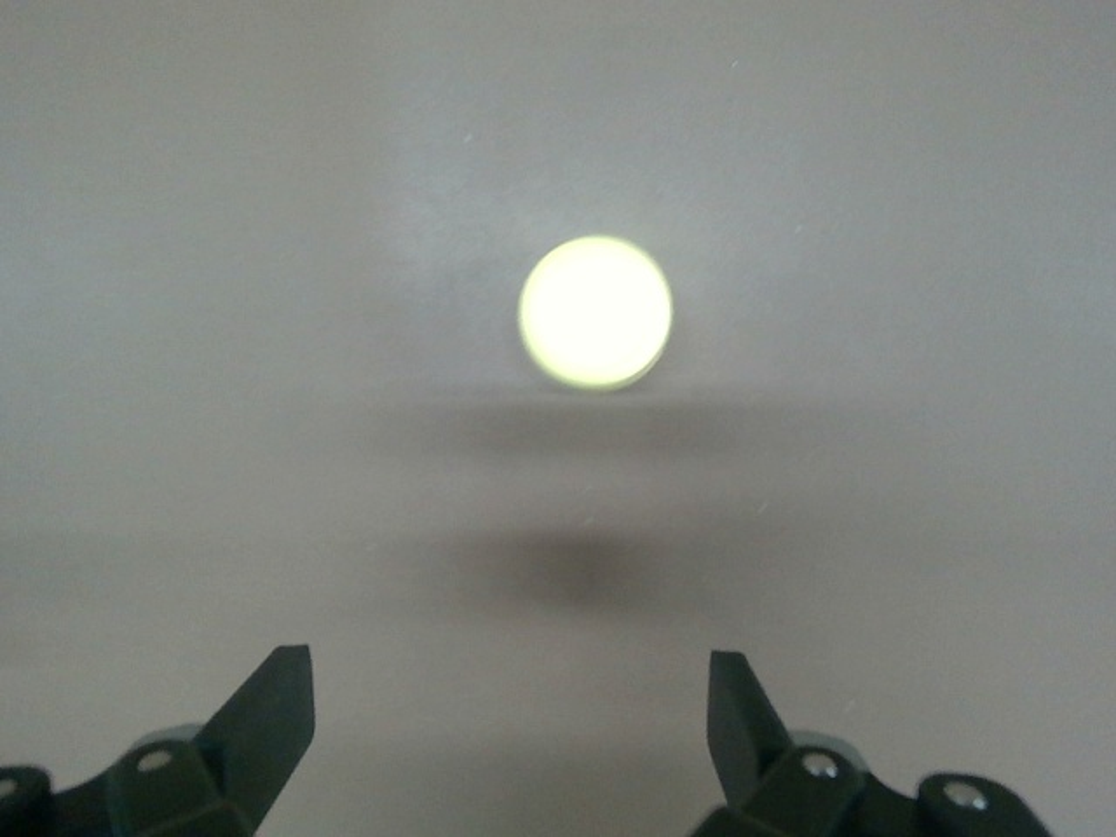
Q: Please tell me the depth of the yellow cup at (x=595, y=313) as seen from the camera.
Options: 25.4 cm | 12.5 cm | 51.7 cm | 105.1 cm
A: 25.4 cm
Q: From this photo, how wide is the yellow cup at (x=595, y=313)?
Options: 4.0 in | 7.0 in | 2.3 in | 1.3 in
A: 2.3 in
